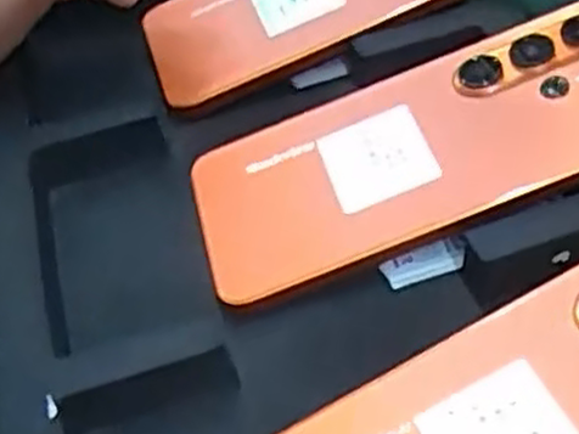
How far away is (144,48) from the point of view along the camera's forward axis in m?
0.41

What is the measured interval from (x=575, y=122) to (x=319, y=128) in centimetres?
9.2

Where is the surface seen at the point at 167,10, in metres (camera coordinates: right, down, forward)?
(-0.055, -0.094, 0.414)

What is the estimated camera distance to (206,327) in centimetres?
28.3

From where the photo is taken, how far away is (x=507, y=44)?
32.8 cm

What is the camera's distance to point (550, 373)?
245 millimetres

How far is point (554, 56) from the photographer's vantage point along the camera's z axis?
1.036 ft

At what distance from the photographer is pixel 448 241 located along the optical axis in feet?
0.97

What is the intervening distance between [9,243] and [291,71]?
0.14m

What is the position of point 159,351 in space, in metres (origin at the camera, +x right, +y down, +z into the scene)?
(-0.039, 0.041, 0.272)

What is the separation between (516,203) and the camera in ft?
0.94

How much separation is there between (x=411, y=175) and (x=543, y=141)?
5.0cm

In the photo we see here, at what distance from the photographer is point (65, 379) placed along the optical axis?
27.0 centimetres

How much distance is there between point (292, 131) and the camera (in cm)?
33.6

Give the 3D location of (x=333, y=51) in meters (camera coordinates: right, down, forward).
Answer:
(0.019, -0.068, 0.370)
